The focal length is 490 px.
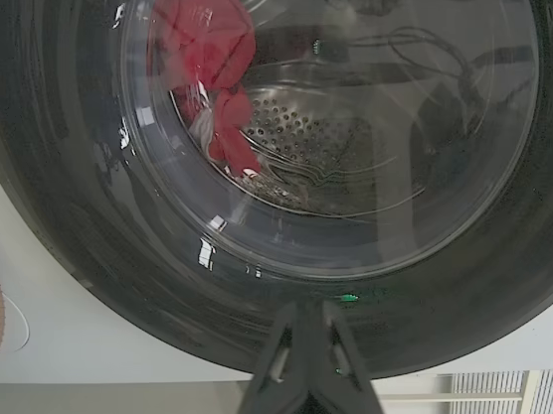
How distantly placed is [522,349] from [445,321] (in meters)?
0.121

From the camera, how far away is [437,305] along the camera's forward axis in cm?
38.2

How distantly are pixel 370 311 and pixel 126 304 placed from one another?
19.9 centimetres

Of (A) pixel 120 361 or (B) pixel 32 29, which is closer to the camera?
(B) pixel 32 29

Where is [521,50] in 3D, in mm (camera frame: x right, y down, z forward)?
(166, -107, 319)

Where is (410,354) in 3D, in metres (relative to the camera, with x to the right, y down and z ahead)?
(0.112, 0.125, 0.395)

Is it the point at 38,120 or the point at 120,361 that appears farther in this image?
the point at 120,361

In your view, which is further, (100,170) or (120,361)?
(120,361)

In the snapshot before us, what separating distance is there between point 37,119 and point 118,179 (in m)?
0.065

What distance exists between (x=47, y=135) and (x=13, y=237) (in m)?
0.143

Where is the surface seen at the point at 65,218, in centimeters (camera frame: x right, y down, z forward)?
(-15.6, 1.0, 37.8)

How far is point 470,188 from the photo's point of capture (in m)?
0.368

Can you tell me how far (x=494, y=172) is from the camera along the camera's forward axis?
1.166 ft

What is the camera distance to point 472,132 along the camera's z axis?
363 mm

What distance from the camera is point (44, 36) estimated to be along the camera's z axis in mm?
323

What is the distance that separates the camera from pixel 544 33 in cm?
30.4

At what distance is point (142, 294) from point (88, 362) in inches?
6.86

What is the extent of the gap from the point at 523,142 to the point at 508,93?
36mm

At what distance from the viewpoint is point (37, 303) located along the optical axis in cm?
48.3

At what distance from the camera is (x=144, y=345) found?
1.629 ft

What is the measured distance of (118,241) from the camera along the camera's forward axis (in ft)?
1.260
